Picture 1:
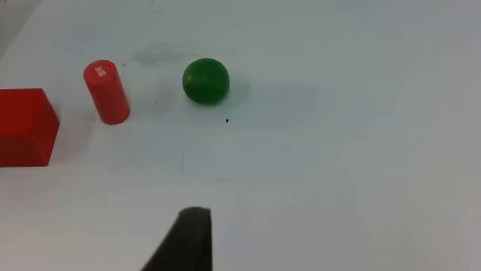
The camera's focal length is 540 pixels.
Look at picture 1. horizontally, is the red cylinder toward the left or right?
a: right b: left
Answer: b
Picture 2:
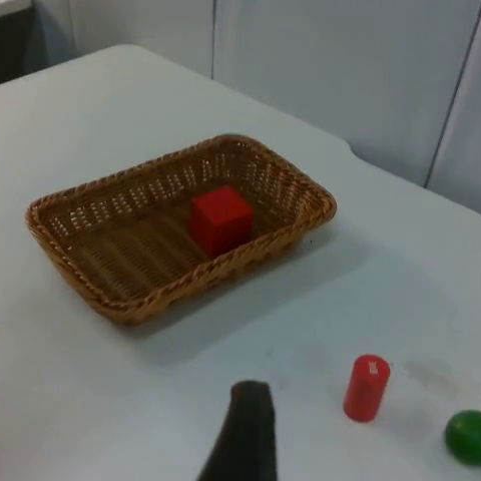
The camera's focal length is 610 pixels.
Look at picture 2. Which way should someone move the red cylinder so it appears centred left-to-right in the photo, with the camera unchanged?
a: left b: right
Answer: a
